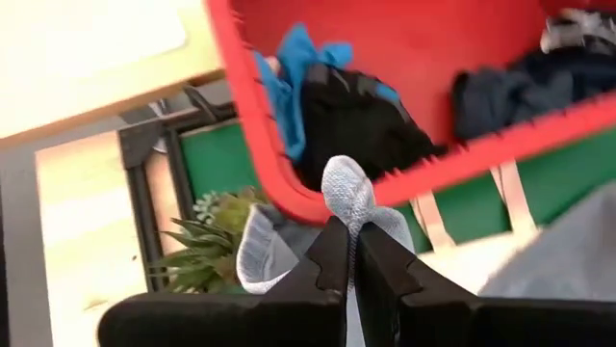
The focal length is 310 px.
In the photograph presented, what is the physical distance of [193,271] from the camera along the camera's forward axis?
298mm

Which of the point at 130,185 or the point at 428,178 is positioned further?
the point at 130,185

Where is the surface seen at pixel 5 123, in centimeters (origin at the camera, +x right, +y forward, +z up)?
(-41.0, 41.5, 7.1)

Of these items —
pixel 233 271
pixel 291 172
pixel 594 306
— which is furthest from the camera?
pixel 233 271

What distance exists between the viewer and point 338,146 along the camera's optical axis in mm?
369

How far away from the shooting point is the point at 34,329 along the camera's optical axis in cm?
35.9

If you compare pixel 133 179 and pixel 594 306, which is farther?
pixel 133 179

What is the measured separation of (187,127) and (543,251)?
508mm

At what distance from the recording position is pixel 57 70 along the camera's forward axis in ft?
1.451

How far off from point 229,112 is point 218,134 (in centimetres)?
3.5

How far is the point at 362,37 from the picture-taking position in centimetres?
48.5

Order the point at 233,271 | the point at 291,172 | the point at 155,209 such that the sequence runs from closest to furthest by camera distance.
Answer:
the point at 291,172, the point at 233,271, the point at 155,209

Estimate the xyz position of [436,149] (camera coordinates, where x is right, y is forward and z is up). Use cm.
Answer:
(16.7, 41.3, 3.6)

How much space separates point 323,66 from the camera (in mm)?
384

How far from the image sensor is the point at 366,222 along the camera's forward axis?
9.8 centimetres

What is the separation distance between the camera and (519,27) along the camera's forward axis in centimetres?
50.7

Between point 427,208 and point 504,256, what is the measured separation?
0.115 m

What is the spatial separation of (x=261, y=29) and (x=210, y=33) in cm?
7.8

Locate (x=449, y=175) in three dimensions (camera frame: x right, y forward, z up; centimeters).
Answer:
(10.4, 23.3, 0.1)

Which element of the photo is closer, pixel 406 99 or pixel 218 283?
pixel 218 283

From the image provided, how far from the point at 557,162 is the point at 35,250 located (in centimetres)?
72.2

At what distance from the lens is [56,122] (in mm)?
422

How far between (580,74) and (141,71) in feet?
1.968
